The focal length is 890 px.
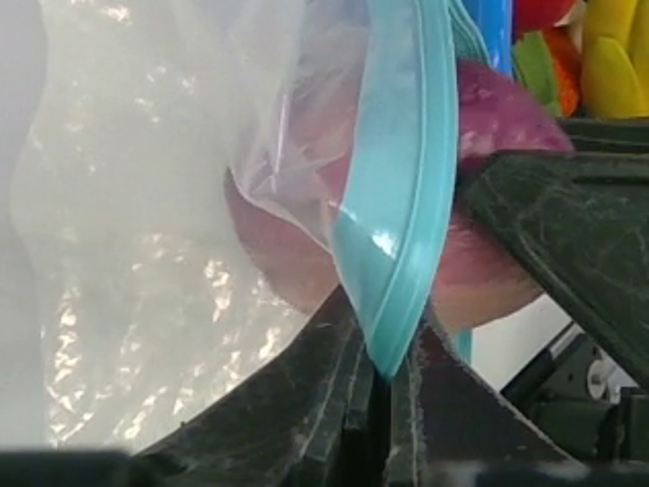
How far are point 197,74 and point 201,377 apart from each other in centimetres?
12.4

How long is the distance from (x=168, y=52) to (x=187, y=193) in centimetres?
6.0

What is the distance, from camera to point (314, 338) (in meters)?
0.118

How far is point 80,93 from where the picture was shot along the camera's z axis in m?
0.363

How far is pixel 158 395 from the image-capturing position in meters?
0.369

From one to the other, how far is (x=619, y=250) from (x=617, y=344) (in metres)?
0.017

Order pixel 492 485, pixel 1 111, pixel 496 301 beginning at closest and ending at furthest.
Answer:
pixel 492 485, pixel 496 301, pixel 1 111

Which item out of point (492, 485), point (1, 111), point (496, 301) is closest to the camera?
point (492, 485)

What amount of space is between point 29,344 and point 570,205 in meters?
0.261

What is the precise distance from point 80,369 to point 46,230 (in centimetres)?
5.6

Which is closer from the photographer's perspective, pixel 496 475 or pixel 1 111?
pixel 496 475

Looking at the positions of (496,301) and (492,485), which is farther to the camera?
(496,301)

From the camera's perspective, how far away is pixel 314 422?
90mm

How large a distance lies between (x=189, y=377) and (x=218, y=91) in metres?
0.118

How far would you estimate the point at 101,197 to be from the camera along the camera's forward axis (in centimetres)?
36.4

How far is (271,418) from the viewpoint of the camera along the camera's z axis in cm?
9.2

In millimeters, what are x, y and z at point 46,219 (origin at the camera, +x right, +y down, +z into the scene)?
(-108, -10, 360)

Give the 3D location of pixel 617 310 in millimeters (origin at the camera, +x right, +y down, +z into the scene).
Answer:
(53, 12, 158)

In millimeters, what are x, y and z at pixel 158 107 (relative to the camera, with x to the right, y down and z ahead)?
(-66, -56, 368)

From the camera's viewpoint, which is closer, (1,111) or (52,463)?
(52,463)

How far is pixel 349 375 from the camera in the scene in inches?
4.12

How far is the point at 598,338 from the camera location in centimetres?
15.9

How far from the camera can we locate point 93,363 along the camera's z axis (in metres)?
0.366
